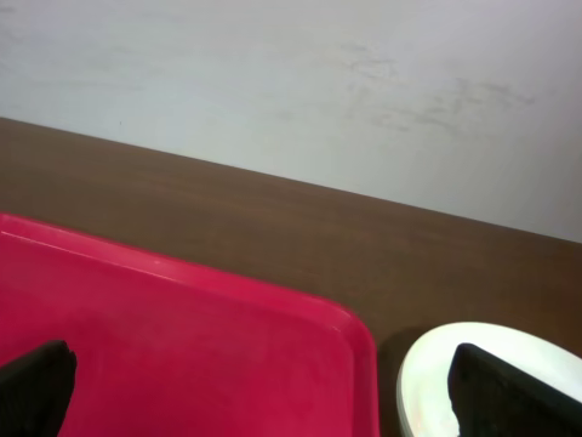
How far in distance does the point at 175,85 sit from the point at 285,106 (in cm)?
17.1

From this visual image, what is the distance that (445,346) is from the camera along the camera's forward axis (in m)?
0.32

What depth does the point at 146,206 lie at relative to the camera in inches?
18.61

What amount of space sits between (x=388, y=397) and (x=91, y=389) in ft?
0.70

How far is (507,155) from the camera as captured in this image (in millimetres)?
582

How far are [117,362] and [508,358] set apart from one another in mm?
309

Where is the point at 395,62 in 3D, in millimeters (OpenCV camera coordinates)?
(140, -210, 539)

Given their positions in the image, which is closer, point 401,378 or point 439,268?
point 401,378

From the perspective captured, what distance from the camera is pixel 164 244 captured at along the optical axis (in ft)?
1.35

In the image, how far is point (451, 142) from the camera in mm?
581

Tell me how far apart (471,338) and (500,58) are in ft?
1.24

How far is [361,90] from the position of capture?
1.839 ft

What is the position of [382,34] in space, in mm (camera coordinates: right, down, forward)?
(119, -242, 526)

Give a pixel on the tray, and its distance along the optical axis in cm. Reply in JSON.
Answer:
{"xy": [178, 340], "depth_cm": 30.3}

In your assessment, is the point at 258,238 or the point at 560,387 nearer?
the point at 560,387

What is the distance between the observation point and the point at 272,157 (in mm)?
620

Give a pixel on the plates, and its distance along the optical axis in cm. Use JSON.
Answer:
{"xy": [427, 376], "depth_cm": 30.6}

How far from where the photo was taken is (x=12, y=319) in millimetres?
284

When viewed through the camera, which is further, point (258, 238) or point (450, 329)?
point (258, 238)
